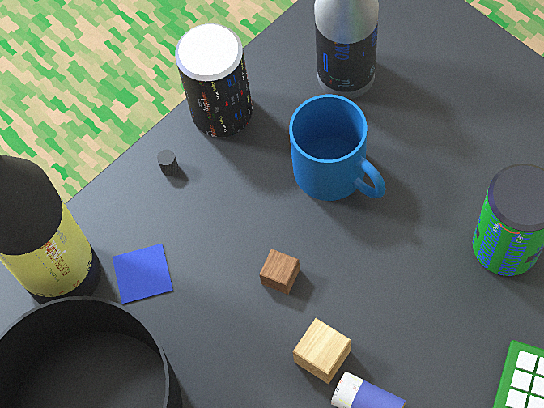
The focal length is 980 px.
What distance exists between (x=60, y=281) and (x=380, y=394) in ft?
1.03

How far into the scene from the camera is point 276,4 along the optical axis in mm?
1908

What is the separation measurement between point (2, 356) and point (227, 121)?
0.32 meters

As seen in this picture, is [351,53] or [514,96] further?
[514,96]

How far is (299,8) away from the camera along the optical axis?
111.0 cm

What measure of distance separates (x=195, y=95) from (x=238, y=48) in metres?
0.07

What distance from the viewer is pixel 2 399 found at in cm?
90.7

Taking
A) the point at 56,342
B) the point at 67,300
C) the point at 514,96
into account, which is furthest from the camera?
the point at 514,96

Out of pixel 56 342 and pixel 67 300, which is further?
pixel 56 342

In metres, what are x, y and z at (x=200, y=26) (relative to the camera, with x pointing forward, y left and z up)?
(0.961, 0.070, 0.174)

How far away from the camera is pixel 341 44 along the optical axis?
0.96 m

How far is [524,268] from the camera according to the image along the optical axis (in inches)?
37.26

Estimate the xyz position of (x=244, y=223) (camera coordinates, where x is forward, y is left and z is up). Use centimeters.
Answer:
(100.5, 2.8, -1.9)

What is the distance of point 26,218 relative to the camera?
804 millimetres

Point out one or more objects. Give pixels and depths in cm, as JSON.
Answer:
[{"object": "bottle", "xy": [20, 216], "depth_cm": 80.0}, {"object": "block", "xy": [279, 271], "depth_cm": 95.0}, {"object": "can", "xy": [516, 218], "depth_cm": 85.7}]

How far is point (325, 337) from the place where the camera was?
0.91m

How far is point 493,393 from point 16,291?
0.48 meters

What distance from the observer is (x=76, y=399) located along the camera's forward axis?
3.073 ft
